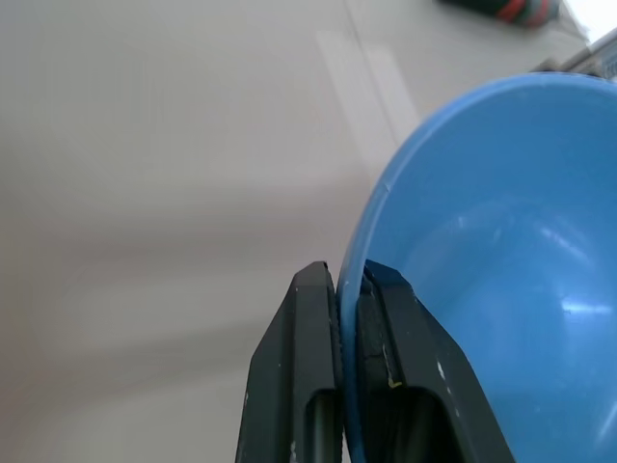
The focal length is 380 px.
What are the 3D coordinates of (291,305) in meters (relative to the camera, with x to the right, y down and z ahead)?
(-0.002, 0.014, 0.072)

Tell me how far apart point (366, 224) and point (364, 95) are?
194mm

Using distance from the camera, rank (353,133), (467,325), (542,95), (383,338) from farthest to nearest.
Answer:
(353,133), (467,325), (542,95), (383,338)

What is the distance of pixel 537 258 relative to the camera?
129 mm

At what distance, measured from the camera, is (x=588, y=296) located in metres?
0.13

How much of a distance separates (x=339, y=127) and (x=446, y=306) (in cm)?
13.4

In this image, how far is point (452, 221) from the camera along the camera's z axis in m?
0.12

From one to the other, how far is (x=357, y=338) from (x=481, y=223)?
7.4 centimetres

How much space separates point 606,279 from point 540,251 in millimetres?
28

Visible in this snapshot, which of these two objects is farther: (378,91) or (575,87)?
(378,91)

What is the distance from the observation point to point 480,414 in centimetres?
5.8

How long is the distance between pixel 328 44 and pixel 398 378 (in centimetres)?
23.5

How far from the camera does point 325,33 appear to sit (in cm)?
24.7

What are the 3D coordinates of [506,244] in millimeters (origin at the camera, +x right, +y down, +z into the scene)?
(68, 4, 125)

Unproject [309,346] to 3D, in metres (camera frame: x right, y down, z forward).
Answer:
(0.001, 0.019, 0.064)

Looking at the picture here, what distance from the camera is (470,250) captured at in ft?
0.40

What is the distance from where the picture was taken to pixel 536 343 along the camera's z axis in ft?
0.43

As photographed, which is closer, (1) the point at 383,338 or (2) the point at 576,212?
(1) the point at 383,338

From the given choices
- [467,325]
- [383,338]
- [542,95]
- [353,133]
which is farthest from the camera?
[353,133]

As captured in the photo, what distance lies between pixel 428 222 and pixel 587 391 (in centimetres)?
9.1

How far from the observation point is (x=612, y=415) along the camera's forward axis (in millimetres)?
134

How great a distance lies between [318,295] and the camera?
72 mm
